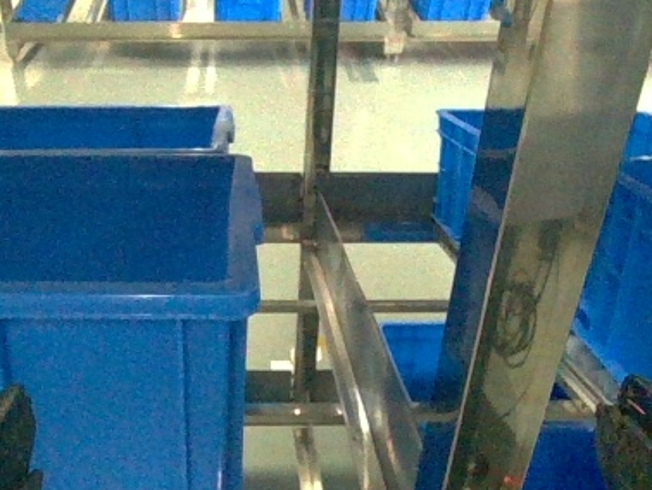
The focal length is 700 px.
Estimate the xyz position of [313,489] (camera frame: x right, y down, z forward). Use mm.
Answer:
(-23, 407, 1171)

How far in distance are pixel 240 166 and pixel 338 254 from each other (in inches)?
9.12

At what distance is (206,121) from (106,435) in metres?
0.628

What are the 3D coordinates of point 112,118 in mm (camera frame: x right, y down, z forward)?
(-297, -177, 952)

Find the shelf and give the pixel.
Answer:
(542,238)

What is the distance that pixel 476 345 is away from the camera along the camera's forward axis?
0.942 feet

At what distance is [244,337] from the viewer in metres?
0.397

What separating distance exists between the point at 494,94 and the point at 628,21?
5.2 centimetres

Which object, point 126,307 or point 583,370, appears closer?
point 126,307

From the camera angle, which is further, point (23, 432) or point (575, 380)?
point (575, 380)

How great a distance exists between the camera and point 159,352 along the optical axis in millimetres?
377

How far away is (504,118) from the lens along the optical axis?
0.252 meters

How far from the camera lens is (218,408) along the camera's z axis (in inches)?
15.84

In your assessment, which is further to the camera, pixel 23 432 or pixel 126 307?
pixel 126 307

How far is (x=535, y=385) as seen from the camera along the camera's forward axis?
304mm

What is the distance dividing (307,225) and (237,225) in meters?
0.586

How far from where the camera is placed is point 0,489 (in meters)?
0.085

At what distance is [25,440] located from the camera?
0.312ft
